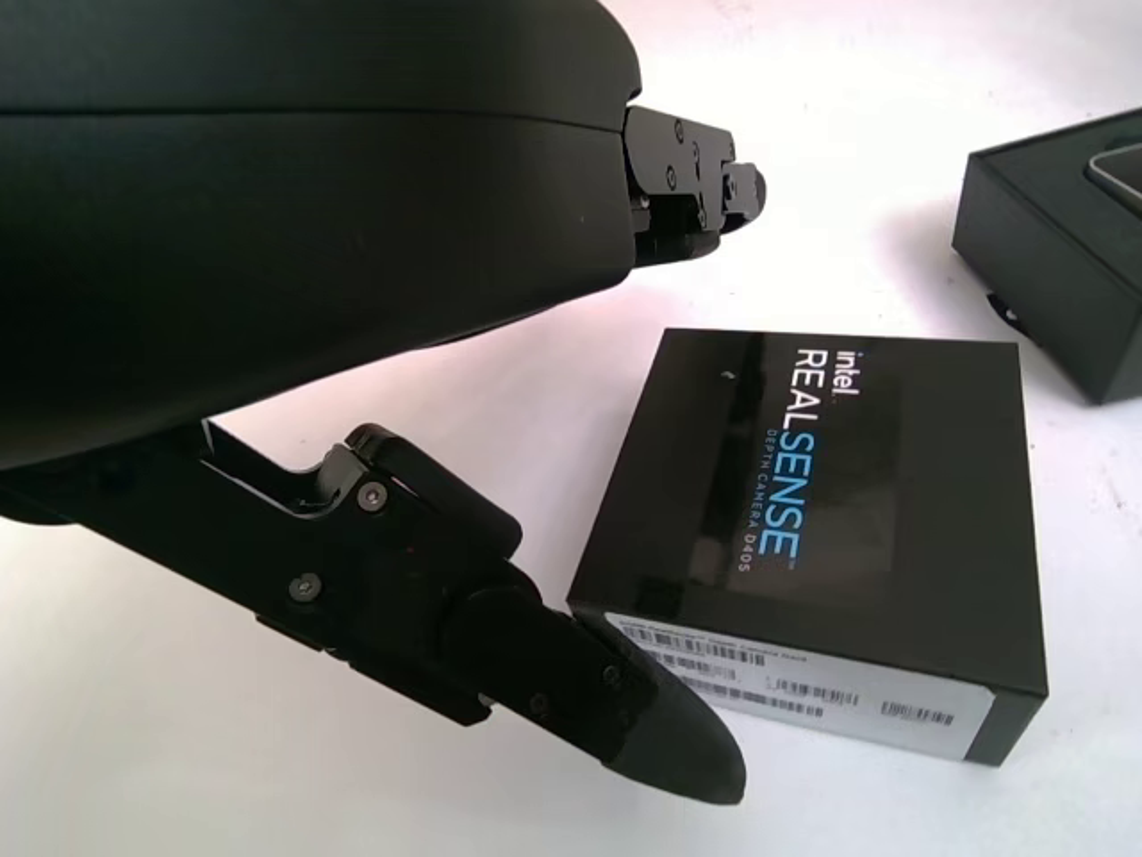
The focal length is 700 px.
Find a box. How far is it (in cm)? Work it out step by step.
Position in the image: (810, 543)
Edge pixels: (592, 535), (1034, 555)
Size in the image = √((1034 - 592)² + (555 - 535)²) = 442 px
True size ≈ 9.0 cm
Depth = focal length · true size / size in the image = 700 · 9.0 / 442 = 14.3 cm
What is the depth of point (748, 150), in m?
0.323
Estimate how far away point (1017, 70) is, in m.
0.318
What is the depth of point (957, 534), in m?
0.143
